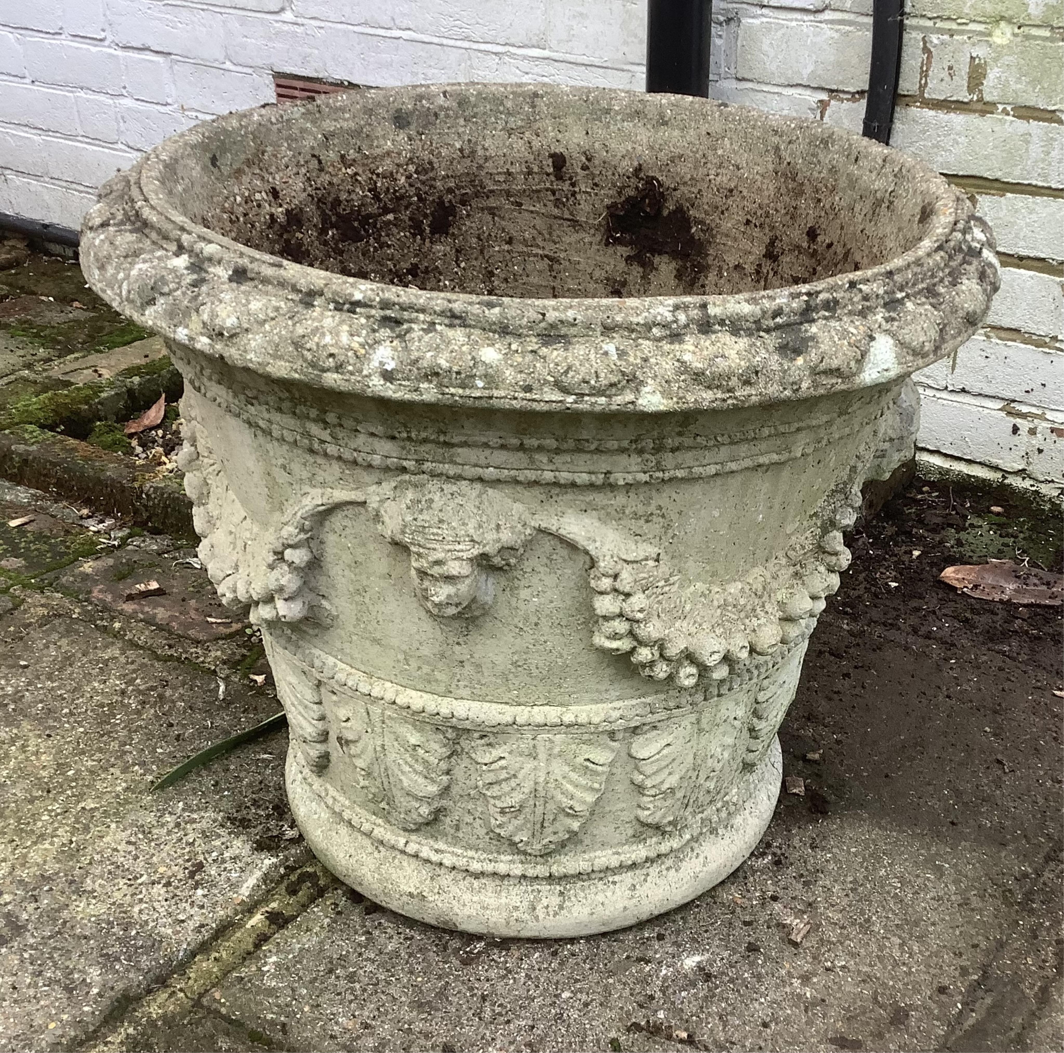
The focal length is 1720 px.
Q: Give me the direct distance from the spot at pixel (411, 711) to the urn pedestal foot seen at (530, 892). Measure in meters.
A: It comes to 0.207 m.
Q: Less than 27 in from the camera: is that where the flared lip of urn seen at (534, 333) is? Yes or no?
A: no
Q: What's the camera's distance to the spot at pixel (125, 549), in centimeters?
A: 202.6 cm or so.
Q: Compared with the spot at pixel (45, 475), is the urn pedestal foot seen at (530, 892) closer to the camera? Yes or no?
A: yes
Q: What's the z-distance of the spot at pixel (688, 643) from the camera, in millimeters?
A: About 1339 mm from the camera.
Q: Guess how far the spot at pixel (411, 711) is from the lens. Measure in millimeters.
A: Around 1403 mm.
